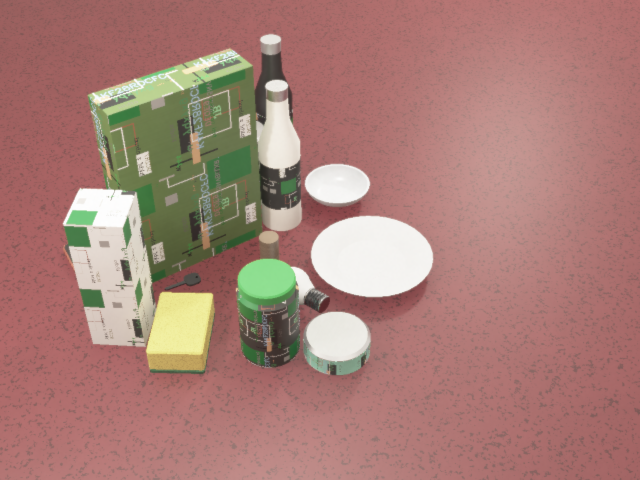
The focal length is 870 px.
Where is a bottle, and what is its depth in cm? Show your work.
Pixel: (279, 163)
Opposite edges: (259, 156), (299, 154)
Size in the image = sqrt((299 - 259)**2 + (156 - 154)**2) = 40 px
Real size ~ 5.6 cm
Depth = focal length * real size / size in the image = 870 * 5.6 / 40 = 121.8 cm
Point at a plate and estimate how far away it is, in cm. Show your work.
Pixel: (372, 256)
Opposite edges: (311, 256), (432, 256)
Size in the image = 432 - 311 = 121 px
Real size ~ 17.1 cm
Depth = focal length * real size / size in the image = 870 * 17.1 / 121 = 123.0 cm
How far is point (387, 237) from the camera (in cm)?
128.0
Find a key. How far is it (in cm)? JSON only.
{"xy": [188, 281], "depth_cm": 121.5}
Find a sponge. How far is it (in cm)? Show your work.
Pixel: (181, 333)
Opposite edges: (152, 328), (210, 338)
Size in the image = sqrt((210 - 152)**2 + (338 - 328)**2) = 59 px
Real size ~ 7.4 cm
Depth = focal length * real size / size in the image = 870 * 7.4 / 59 = 109.1 cm
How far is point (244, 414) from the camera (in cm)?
104.4
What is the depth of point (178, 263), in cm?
122.6
